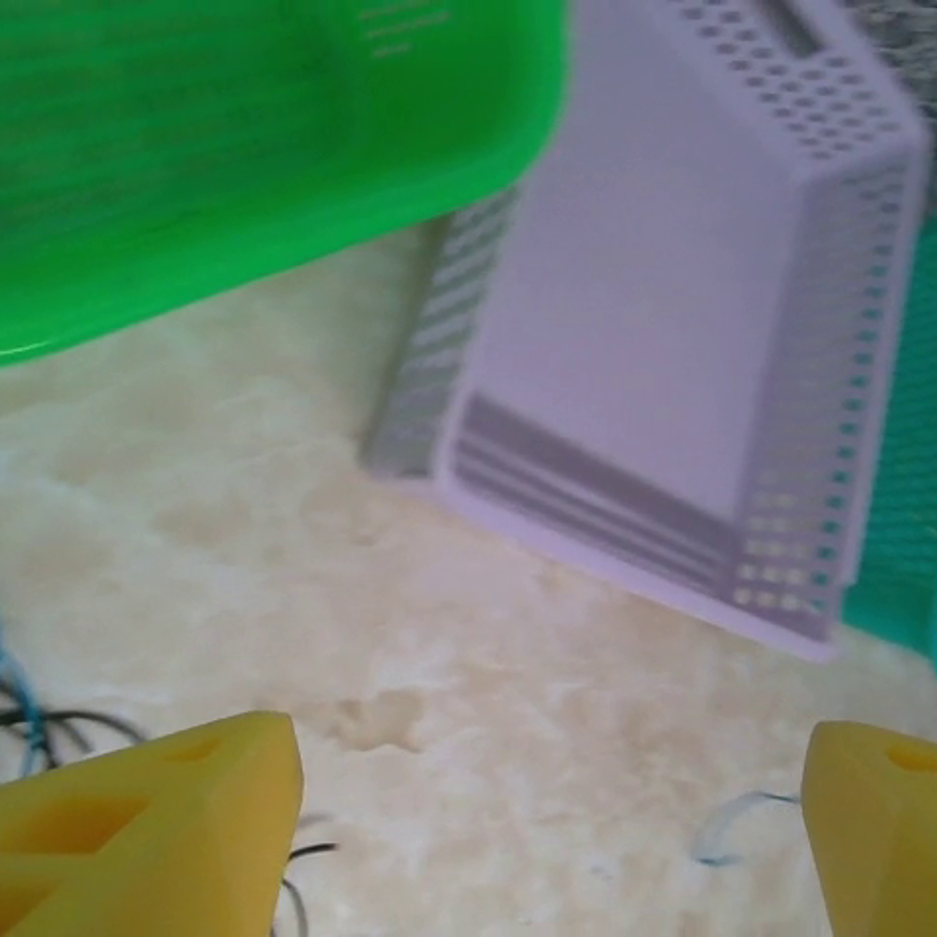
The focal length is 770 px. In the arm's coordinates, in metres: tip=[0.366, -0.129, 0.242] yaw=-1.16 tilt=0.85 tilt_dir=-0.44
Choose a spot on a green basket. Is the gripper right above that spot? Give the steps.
Green basket: pixel (145, 155)
Spot straight below the gripper: (131, 604)
Gap right in the image ≈ -0.004 m
Gap up in the image ≈ 0.159 m
Image right, in the arm's axes = (cos(yaw), sin(yaw)) = (cos(-1.16), sin(-1.16)) = (0.399, -0.917)
Image up, in the arm's axes = (-sin(yaw), cos(yaw)) = (0.917, 0.399)
Move = gap right × image right + gap up × image up = -0.004 × (0.399, -0.917) + 0.159 × (0.917, 0.399) = (0.144, 0.067) m
Target = tip + move = (0.366, -0.129) + (0.144, 0.067) = (0.510, -0.062) m
Distance to move = √(0.144² + 0.067²) = 0.159 m
Lined up (within 0.02 m)? 0.159 ≥ 0.02, so no
